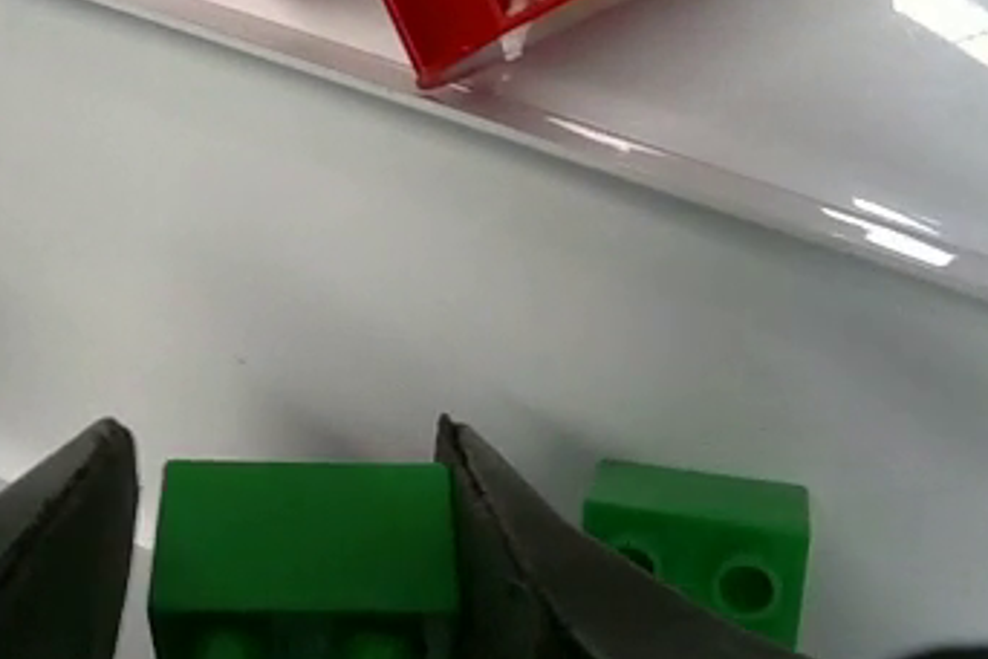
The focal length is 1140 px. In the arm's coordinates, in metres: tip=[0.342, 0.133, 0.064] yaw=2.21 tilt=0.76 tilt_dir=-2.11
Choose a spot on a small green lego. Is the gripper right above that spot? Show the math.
Small green lego: at (301, 579)
Going straight down, the gripper lands at: (282, 449)
Gap right in the image ≈ 0.014 m
Gap up in the image ≈ -0.005 m
Image right, in the arm's axes = (cos(yaw), sin(yaw)) = (cos(2.21), sin(2.21)) = (-0.597, 0.803)
Image up, in the arm's axes = (-sin(yaw), cos(yaw)) = (-0.803, -0.597)
Move = gap right × image right + gap up × image up = 0.014 × (-0.597, 0.803) + (-0.005) × (-0.803, -0.597) = (-0.004, 0.014) m
Target = tip + move = (0.342, 0.133) + (-0.004, 0.014) = (0.338, 0.147) m
Length of the move = √((-0.004)² + 0.014²) = 0.015 m
Lined up (within 0.02 m)? 0.015 < 0.02, so yes
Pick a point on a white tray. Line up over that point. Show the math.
White tray: at (24, 212)
Going straight down, the gripper lands at: (282, 449)
Gap right in the image ≈ -0.072 m
Gap up in the image ≈ 0.024 m
Image right, in the arm's axes = (cos(yaw), sin(yaw)) = (cos(2.21), sin(2.21)) = (-0.597, 0.803)
Image up, in the arm's axes = (-sin(yaw), cos(yaw)) = (-0.803, -0.597)
Move = gap right × image right + gap up × image up = -0.072 × (-0.597, 0.803) + 0.024 × (-0.803, -0.597) = (0.024, -0.072) m
Target = tip + move = (0.342, 0.133) + (0.024, -0.072) = (0.366, 0.061) m
Length of the move = √(0.024² + (-0.072)²) = 0.076 m
Lined up to begin with (within 0.02 m)? 0.076 ≥ 0.02, so no
